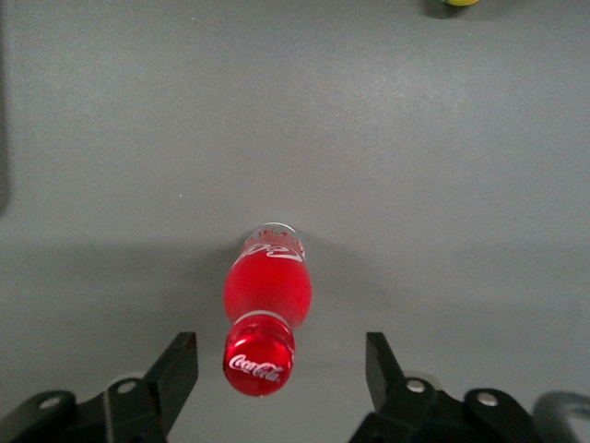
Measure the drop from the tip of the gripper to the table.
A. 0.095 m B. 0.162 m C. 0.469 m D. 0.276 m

B

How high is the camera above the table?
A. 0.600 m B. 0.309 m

B

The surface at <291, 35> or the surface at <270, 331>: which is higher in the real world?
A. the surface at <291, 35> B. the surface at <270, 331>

B

